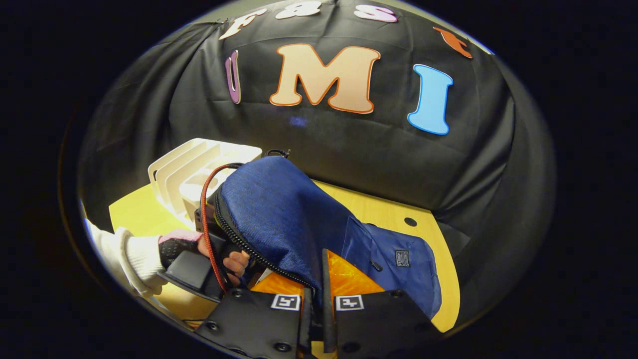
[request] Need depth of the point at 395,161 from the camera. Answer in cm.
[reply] 50.7 cm
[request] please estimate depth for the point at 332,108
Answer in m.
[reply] 0.476 m
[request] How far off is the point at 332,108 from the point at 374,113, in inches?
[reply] 5.5 in
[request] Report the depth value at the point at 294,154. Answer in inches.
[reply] 24.5 in
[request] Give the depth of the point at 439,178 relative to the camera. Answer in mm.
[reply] 475 mm
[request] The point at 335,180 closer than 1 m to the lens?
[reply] yes
